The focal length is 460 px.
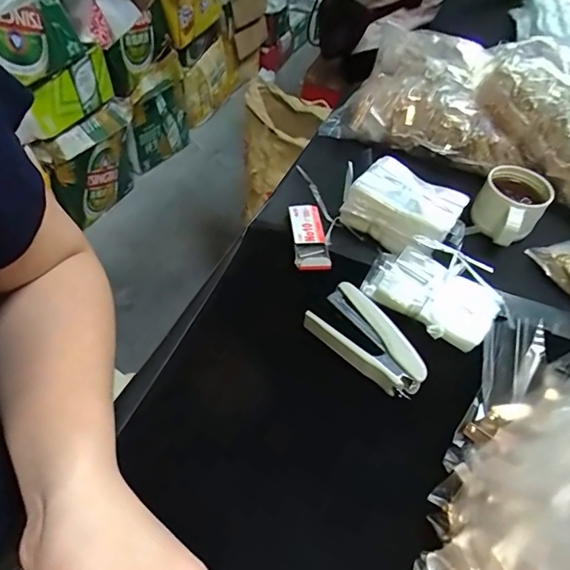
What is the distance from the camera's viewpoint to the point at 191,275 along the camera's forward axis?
1.508 m

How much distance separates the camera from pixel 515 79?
0.475m

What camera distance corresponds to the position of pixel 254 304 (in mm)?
410

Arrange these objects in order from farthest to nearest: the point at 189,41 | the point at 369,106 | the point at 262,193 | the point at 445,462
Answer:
the point at 189,41
the point at 262,193
the point at 369,106
the point at 445,462

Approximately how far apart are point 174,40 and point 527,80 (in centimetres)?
139.5

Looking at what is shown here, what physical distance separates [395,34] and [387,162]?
29.7 centimetres

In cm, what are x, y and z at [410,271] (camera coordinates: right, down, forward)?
(11.0, -1.2, 40.1)

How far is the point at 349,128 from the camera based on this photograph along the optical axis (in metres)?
0.561

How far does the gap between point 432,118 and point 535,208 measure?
157mm

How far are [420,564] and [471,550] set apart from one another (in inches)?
1.25

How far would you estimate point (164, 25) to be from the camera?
1.510m

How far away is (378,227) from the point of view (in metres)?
0.429

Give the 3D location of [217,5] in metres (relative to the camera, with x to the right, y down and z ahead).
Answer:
(-0.247, -1.027, 1.676)

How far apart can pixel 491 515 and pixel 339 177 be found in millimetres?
362

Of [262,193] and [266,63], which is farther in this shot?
[266,63]

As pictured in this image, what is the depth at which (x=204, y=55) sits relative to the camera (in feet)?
5.669

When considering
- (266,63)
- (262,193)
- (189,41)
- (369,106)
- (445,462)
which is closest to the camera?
(445,462)

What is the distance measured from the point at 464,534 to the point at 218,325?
25.7 cm

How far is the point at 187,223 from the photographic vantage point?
155.7cm

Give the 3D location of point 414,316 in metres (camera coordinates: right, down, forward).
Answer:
(0.107, 0.026, 0.376)

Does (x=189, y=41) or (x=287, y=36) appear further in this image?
(x=287, y=36)

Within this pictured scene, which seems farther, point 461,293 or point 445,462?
point 461,293

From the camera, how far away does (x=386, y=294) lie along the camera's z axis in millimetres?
385
